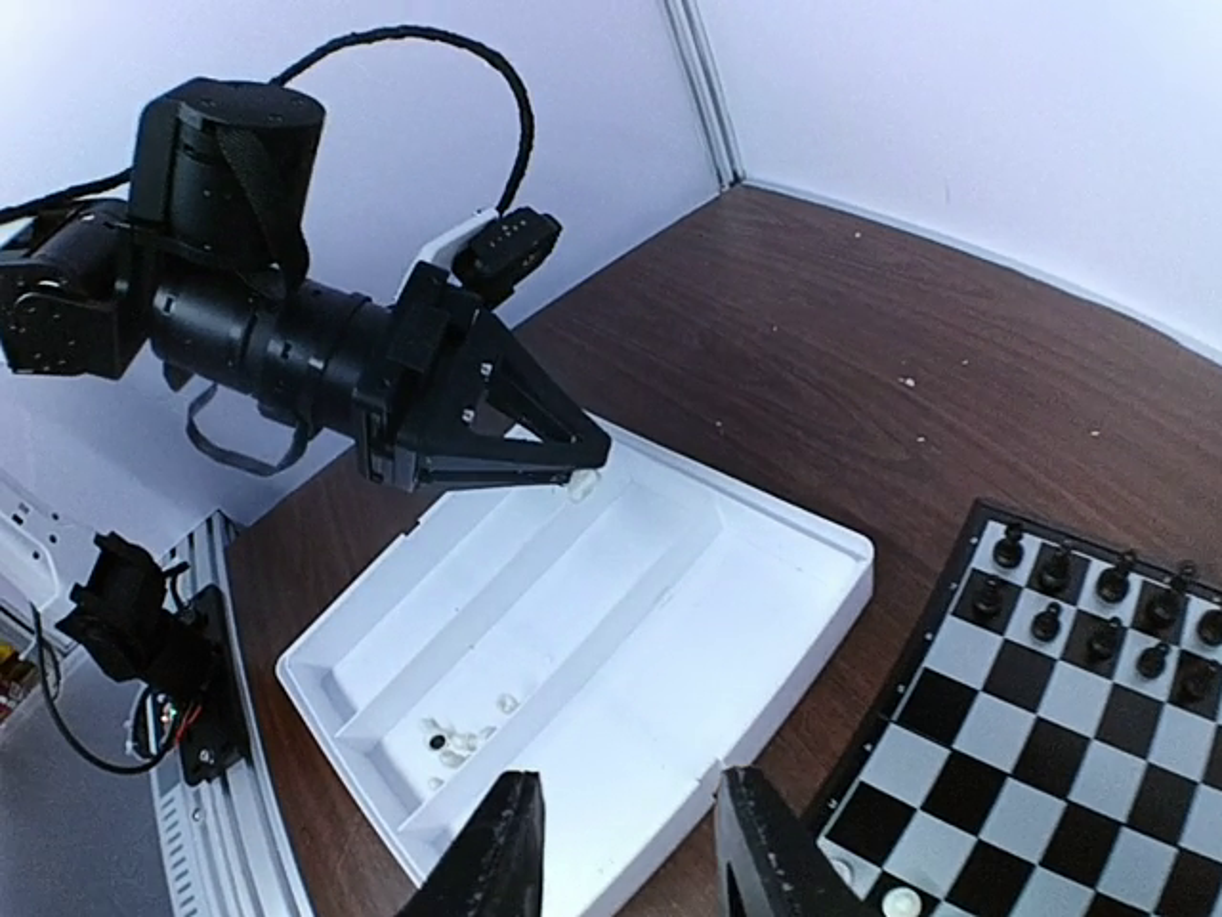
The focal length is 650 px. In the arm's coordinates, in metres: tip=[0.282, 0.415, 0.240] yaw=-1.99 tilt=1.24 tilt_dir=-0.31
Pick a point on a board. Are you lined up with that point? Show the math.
Board: at (1020, 774)
Spot straight below the gripper: (782, 910)
Gap right in the image ~ 0.118 m
Gap up in the image ~ 0.036 m
Image right, in the arm's axes = (cos(yaw), sin(yaw)) = (cos(-1.99), sin(-1.99)) = (-0.407, -0.913)
Image up, in the arm's axes = (-sin(yaw), cos(yaw)) = (0.913, -0.407)
Move = gap right * image right + gap up * image up = 0.118 * (-0.407, -0.913) + 0.036 * (0.913, -0.407) = (-0.015, -0.122) m
New position = tip + move = (0.282, 0.415) + (-0.015, -0.122) = (0.267, 0.293) m
Distance to move = sqrt((-0.015)**2 + (-0.122)**2) = 0.123 m
Lined up (within 0.02 m)? 0.123 >= 0.02, so no
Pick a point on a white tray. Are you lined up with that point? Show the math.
White tray: at (621, 635)
Spot straight below the gripper: (782, 910)
Gap right in the image ~ -0.071 m
Gap up in the image ~ 0.160 m
Image right, in the arm's axes = (cos(yaw), sin(yaw)) = (cos(-1.99), sin(-1.99)) = (-0.407, -0.913)
Image up, in the arm's axes = (-sin(yaw), cos(yaw)) = (0.913, -0.407)
Move = gap right * image right + gap up * image up = -0.071 * (-0.407, -0.913) + 0.160 * (0.913, -0.407) = (0.175, 0.000) m
New position = tip + move = (0.282, 0.415) + (0.175, 0.000) = (0.457, 0.415) m
Distance to move = sqrt(0.175**2 + 0.000**2) = 0.175 m
Lined up (within 0.02 m)? 0.175 >= 0.02, so no
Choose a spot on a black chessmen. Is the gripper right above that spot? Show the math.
Black chessmen: at (1114, 581)
Spot straight below the gripper: (782, 910)
Gap right in the image ~ 0.197 m
Gap up in the image ~ 0.112 m
Image right, in the arm's axes = (cos(yaw), sin(yaw)) = (cos(-1.99), sin(-1.99)) = (-0.407, -0.913)
Image up, in the arm's axes = (-sin(yaw), cos(yaw)) = (0.913, -0.407)
Move = gap right * image right + gap up * image up = 0.197 * (-0.407, -0.913) + 0.112 * (0.913, -0.407) = (0.022, -0.225) m
New position = tip + move = (0.282, 0.415) + (0.022, -0.225) = (0.304, 0.190) m
Distance to move = sqrt(0.022**2 + (-0.225)**2) = 0.226 m
Lined up (within 0.02 m)? 0.226 >= 0.02, so no
